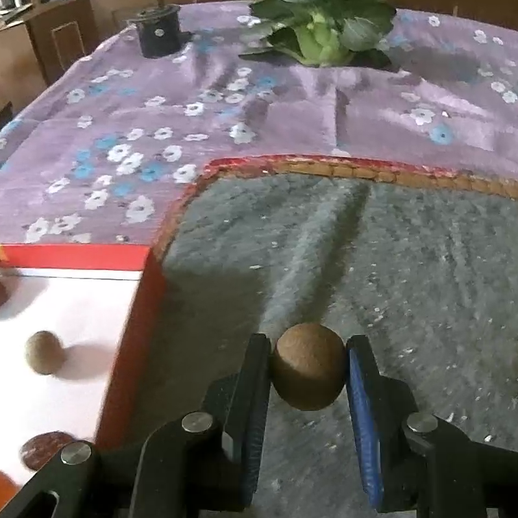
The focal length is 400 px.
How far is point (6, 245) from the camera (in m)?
0.212
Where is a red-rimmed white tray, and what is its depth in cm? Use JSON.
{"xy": [96, 296], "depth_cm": 21.6}
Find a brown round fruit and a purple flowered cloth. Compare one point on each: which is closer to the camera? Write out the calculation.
Brown round fruit: at (309, 357), depth ≈ 11.1 cm
Purple flowered cloth: at (92, 164), depth ≈ 31.6 cm
Compare the depths: 11.1 < 31.6
Closer to the camera: brown round fruit
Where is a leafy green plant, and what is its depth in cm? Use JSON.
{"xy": [323, 18], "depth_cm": 37.1}
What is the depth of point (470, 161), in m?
0.298
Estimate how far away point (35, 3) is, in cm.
105.8
